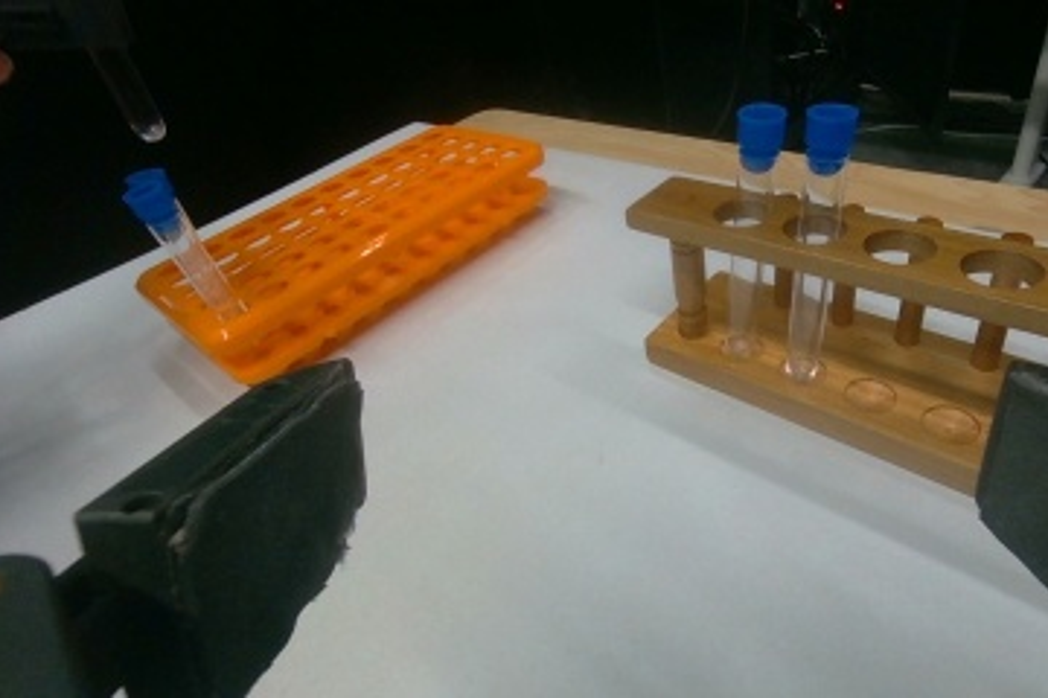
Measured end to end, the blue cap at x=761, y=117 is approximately 1 inch.
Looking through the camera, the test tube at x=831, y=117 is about 8 inches away.
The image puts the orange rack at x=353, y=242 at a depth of 15 inches.
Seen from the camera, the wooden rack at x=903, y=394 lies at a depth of 10 inches.
